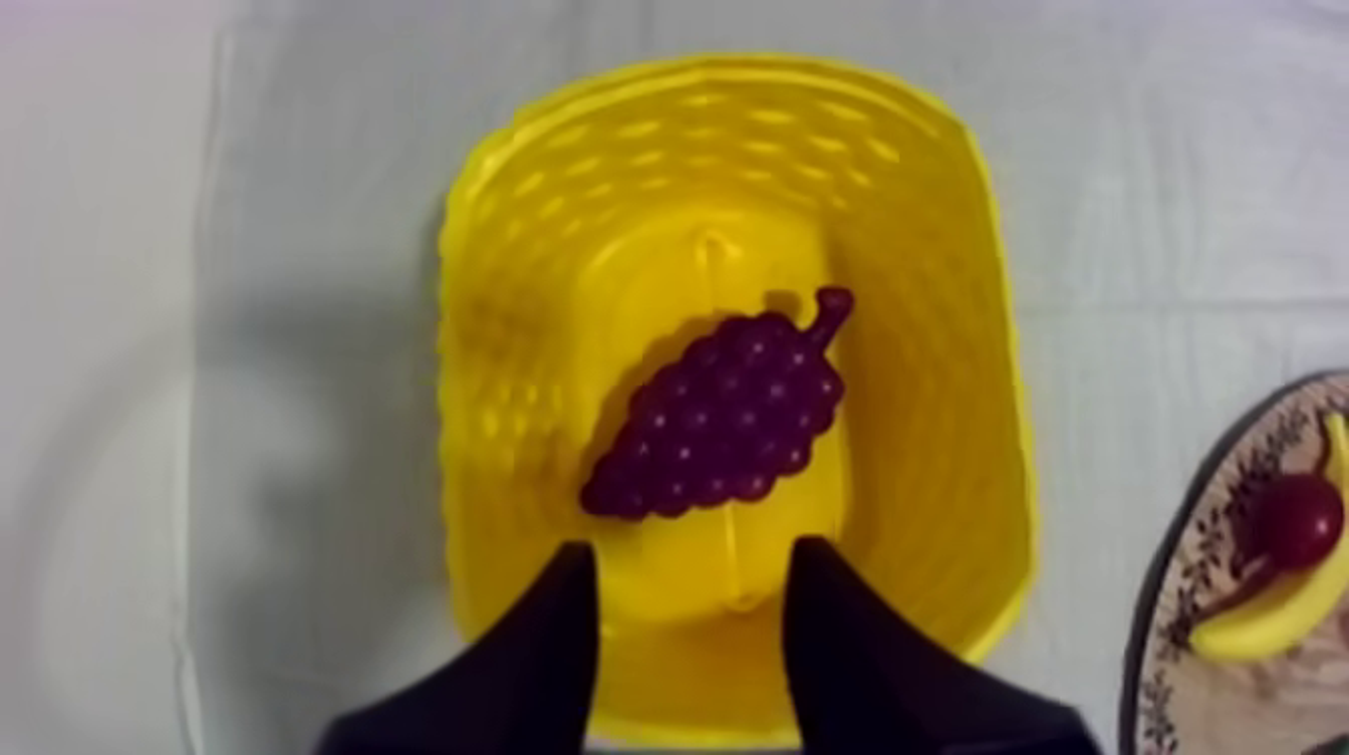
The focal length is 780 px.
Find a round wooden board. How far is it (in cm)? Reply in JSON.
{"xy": [1205, 709], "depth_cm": 31.0}
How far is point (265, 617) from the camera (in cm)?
36.5
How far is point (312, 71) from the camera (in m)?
0.40
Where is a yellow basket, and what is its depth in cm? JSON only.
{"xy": [713, 181], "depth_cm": 34.5}
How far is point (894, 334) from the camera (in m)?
0.32
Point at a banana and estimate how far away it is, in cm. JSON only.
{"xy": [1267, 625], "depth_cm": 28.4}
